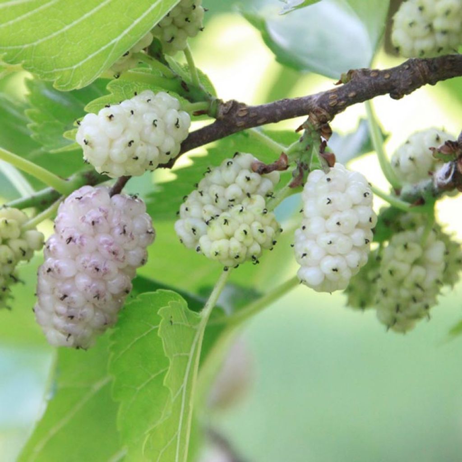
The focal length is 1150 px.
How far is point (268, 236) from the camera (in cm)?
16.9
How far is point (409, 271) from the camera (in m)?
0.194
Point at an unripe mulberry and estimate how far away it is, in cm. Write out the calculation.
Position in the image: (90, 264)
Opposite edges: (58, 345), (117, 194)
Span in the image = √((117 - 58)² + (345 - 194)²) = 162 px
Actual span ≈ 2.5 cm
Depth = focal length · actual span / span in the image = 1150 · 2.5 / 162 = 17.7 cm
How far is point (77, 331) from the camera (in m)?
0.179
